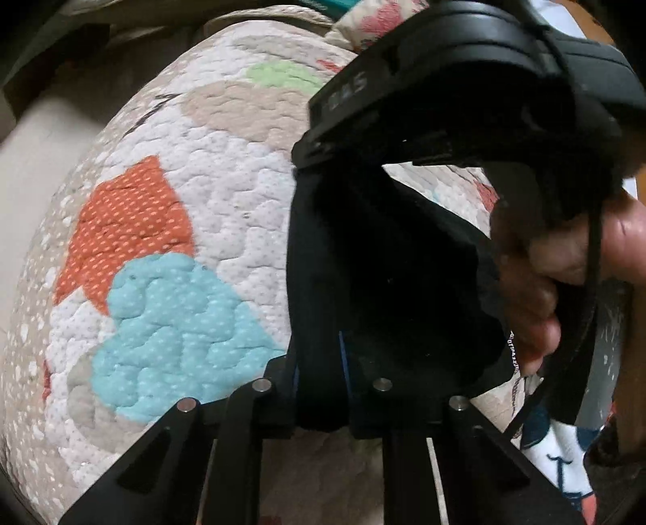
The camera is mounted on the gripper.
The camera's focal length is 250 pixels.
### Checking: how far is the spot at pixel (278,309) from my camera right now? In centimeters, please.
approx. 12.9 cm

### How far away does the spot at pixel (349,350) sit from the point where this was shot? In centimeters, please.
approx. 10.3 cm

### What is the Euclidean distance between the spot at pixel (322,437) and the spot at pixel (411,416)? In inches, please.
approx. 2.9 in

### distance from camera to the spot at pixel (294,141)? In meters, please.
approx. 0.168 m

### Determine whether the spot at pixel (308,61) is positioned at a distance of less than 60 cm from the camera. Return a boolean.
true

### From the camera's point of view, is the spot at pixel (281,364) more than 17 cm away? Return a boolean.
false

